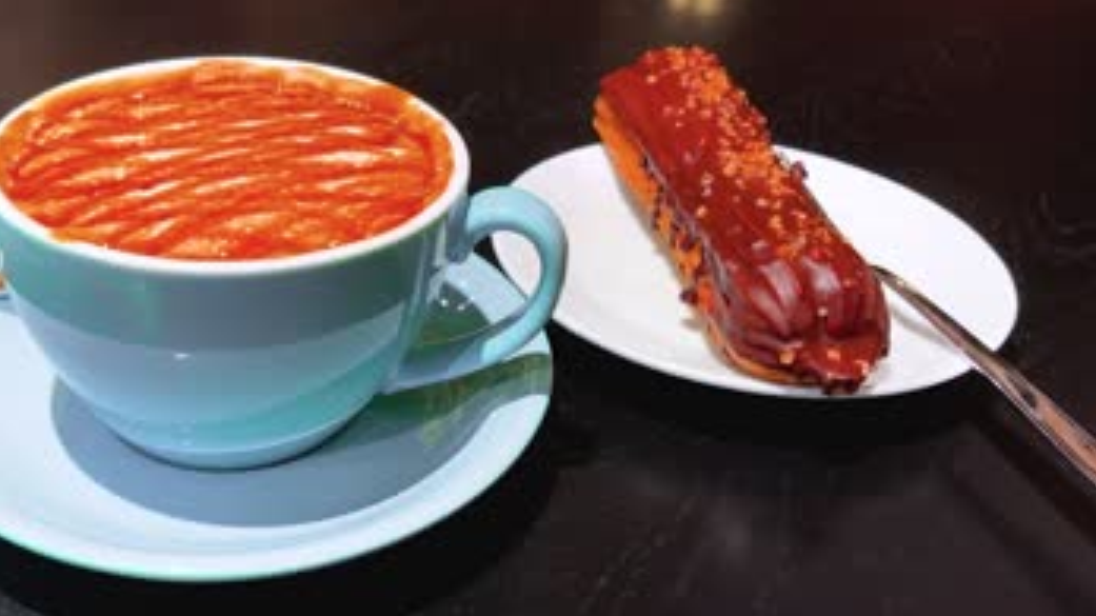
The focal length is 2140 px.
[request] Can you estimate how wide the mint green coffee cup actually is? Use a full sentence.
[reply] To fit around the mint green coffee cup, the fingers should spread 11.9 centimeters.
[request] The latte art foam — depth? Use a full sentence.
[reply] The distance between the camera and the latte art foam comes out to 50.5 centimeters.
[request] How long would a straight line from the white saucer near [181, 510] to the mint green coffee cup near [260, 317] be? Use a full sentence.
[reply] Taking depth into account, the white saucer near [181, 510] and the mint green coffee cup near [260, 317] are 5.3 centimeters apart.
[request] Could you estimate how far the white saucer near [181, 510] is from the camera? Use a full sentence.
[reply] Seen from the camera, the white saucer near [181, 510] lies at a depth of 48.8 centimeters.
[request] Camera-to-mint green coffee cup range? Use a full sentence.
[reply] The mint green coffee cup appears at a camera distance of 46.8 centimeters.
